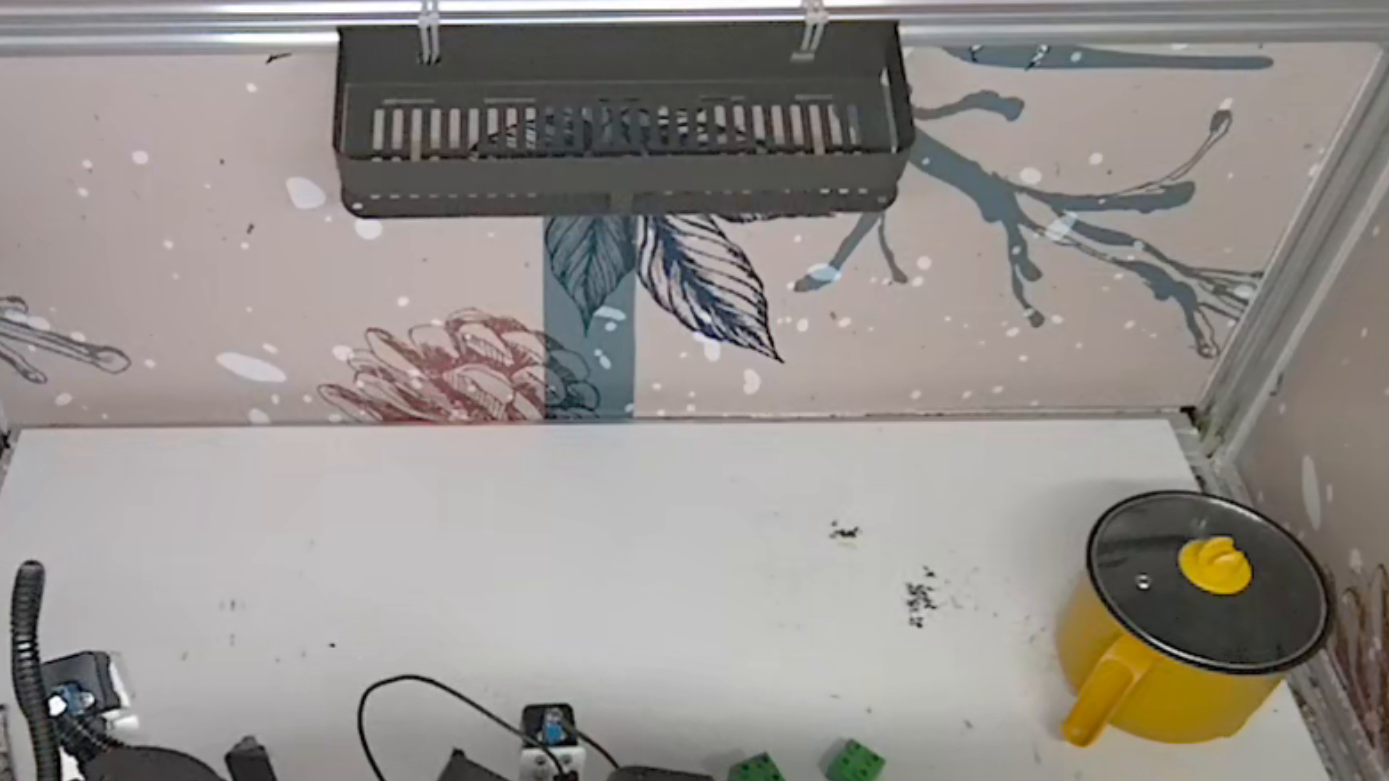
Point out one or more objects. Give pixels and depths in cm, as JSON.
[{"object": "yellow pot with lid", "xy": [1188, 614], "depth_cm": 94.8}]
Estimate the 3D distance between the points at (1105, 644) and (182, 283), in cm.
82.3
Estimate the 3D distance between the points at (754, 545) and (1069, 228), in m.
0.39
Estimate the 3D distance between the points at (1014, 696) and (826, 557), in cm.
19.8
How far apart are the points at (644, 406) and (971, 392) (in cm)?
31.7
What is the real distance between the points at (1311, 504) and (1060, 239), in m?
0.32
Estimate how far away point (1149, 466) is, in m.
1.22
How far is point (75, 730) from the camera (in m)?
0.59
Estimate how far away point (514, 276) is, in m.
1.16
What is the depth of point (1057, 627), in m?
1.08
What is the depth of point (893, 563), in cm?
112.5
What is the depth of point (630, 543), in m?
1.14
